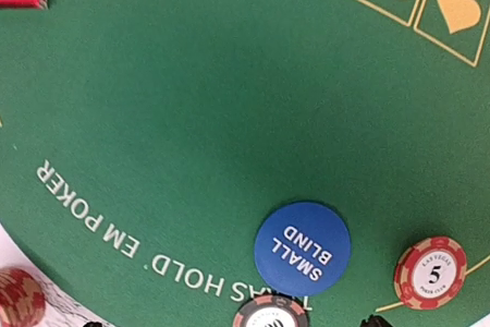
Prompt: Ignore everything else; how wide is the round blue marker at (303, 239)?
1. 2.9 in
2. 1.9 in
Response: 2

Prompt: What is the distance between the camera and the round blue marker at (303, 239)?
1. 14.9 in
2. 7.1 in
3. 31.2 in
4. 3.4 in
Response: 2

